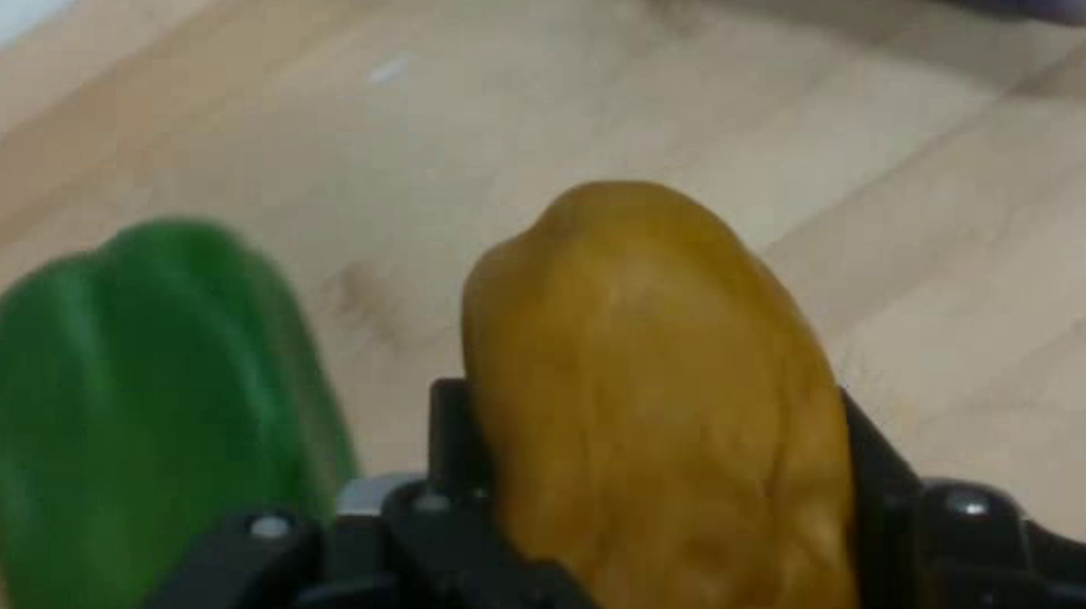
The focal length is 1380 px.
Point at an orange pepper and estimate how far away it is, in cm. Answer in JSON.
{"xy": [660, 413], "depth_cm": 14.7}
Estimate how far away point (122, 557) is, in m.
0.248
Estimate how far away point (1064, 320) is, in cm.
29.9
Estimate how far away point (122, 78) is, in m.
0.328
